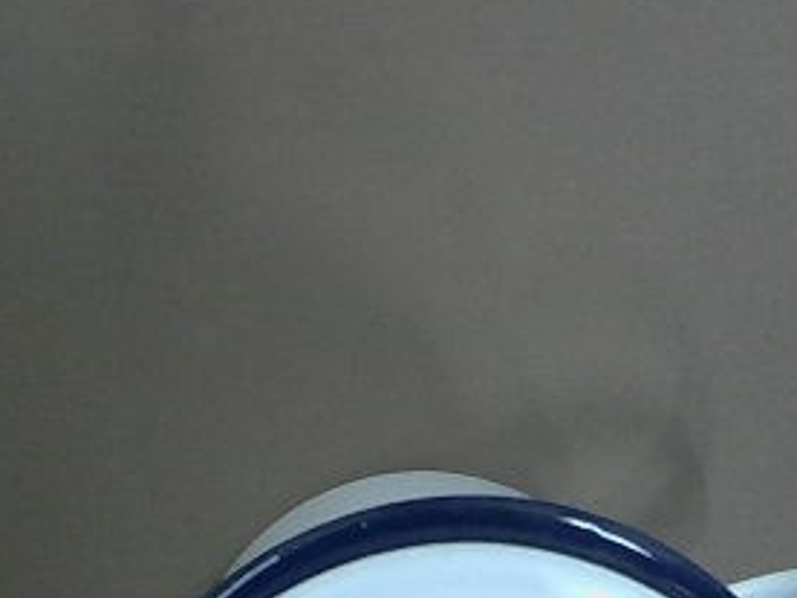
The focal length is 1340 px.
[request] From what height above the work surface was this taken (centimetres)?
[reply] 28.8
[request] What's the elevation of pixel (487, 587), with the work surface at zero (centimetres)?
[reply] 11.8
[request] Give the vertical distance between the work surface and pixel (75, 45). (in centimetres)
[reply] 0.0
